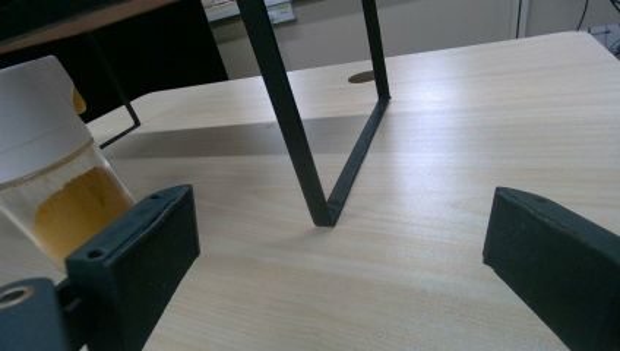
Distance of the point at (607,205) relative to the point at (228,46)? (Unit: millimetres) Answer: 1823 mm
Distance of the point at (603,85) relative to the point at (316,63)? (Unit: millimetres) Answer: 1217 mm
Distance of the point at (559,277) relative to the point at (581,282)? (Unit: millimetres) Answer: 4 mm
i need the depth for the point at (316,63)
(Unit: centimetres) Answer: 146.0 cm
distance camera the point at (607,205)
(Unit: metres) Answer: 0.215 m
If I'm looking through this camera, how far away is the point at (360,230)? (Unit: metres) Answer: 0.249 m
